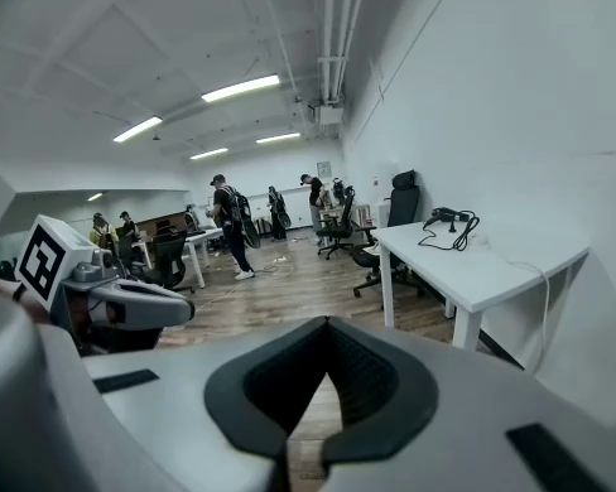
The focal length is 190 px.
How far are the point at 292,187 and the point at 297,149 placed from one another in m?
1.105

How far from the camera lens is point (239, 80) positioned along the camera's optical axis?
9.347 feet

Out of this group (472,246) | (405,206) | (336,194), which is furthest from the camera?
(336,194)

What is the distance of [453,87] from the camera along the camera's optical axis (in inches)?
28.24

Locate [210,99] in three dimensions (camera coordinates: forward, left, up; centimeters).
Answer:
(243.0, 164.8, 229.8)

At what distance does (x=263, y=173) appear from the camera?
5.199 metres

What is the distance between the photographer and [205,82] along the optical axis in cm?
273.3

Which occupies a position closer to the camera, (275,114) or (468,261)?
(468,261)

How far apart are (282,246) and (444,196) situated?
3871 mm

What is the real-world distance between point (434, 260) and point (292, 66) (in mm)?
3960

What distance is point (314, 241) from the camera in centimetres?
446.6

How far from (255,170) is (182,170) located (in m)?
2.454

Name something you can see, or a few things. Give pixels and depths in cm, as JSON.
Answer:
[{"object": "dryer", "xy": [447, 216], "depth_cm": 97.0}]

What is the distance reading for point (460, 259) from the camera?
0.501 metres

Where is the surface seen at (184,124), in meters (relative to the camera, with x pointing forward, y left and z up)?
(3.945, 3.236, 2.991)

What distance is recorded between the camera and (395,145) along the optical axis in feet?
6.004

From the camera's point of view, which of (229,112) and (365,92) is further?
(229,112)

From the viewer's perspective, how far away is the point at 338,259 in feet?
10.216
